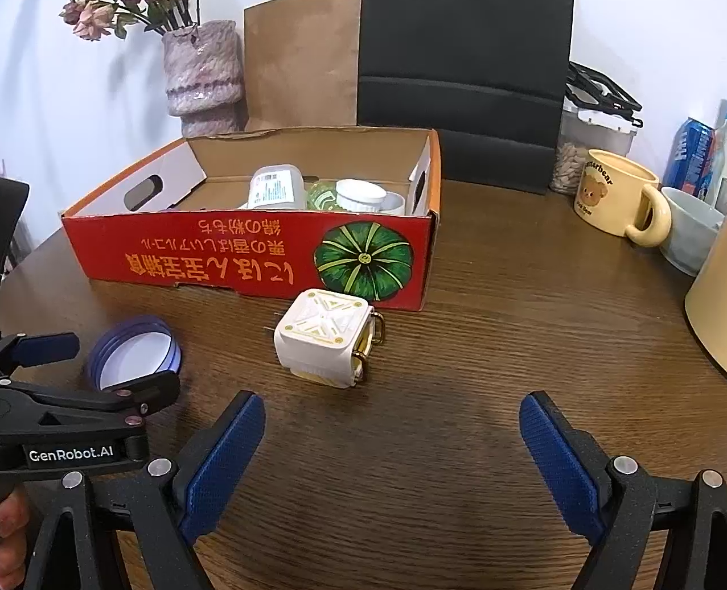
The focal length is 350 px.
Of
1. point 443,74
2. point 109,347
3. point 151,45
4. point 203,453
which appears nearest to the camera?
point 203,453

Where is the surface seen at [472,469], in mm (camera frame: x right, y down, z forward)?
(49, 81, 142)

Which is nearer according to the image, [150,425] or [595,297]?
[150,425]

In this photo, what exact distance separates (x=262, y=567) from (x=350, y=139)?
15.45 inches

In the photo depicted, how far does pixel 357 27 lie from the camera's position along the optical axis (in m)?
0.37

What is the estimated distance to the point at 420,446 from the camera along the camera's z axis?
154 millimetres

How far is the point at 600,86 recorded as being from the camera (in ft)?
1.09

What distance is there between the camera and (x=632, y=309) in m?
0.22

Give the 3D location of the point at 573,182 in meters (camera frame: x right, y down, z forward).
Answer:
(0.272, -0.149, 0.381)

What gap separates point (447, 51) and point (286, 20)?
250mm

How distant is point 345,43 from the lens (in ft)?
1.27

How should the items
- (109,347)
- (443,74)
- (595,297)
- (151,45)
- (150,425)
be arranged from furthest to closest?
(151,45)
(443,74)
(595,297)
(109,347)
(150,425)

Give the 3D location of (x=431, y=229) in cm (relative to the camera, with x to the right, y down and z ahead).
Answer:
(3.7, -3.6, 18.8)

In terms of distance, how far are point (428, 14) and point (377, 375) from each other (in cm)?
39.1

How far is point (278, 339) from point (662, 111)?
617mm

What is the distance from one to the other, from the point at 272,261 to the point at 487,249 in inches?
7.13

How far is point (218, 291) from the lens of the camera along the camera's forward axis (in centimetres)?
24.9

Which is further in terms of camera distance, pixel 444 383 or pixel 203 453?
pixel 444 383

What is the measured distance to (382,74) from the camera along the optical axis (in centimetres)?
36.4

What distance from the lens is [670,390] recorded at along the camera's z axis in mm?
158

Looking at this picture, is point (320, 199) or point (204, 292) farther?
point (320, 199)

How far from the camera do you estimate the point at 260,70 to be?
1.462 ft

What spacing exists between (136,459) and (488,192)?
416mm
